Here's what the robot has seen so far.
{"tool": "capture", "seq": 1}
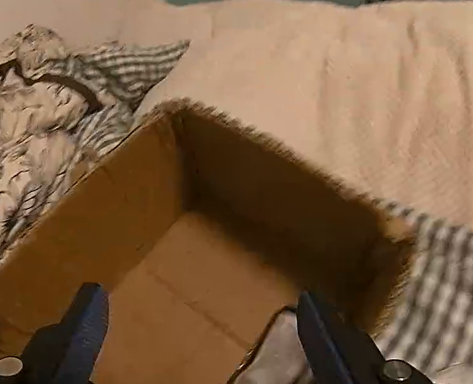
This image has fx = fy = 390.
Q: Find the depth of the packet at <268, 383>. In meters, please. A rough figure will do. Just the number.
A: 0.28
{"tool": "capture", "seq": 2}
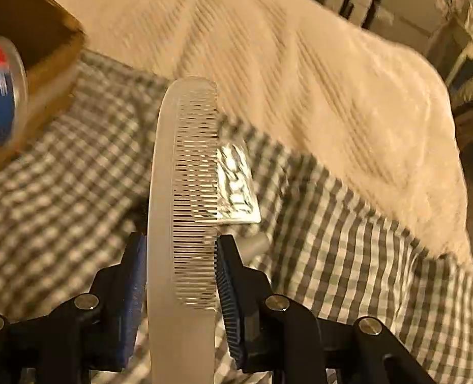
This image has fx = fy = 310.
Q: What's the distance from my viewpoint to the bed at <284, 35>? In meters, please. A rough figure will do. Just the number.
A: 0.45
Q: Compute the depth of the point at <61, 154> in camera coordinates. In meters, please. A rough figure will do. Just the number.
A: 0.30
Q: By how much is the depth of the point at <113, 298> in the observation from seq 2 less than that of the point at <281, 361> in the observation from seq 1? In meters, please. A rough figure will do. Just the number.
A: 0.20
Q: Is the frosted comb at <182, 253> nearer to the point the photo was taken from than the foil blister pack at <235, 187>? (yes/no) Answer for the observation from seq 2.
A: yes
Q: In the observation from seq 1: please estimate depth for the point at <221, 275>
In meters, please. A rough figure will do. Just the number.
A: 0.37
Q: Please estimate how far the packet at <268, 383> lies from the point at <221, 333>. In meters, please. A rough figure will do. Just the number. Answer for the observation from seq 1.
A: 0.08
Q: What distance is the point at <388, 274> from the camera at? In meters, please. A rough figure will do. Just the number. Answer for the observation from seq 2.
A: 0.28
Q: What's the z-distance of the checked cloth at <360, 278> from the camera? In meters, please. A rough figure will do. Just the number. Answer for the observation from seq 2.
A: 0.28
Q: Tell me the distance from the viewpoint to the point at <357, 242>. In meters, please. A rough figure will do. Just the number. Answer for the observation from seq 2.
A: 0.30
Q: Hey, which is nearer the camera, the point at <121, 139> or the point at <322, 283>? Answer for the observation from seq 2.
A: point at <322, 283>
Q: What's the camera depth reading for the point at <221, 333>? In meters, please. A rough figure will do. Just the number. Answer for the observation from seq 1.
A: 0.34
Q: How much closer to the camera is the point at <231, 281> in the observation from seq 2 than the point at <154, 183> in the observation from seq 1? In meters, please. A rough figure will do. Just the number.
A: 0.24
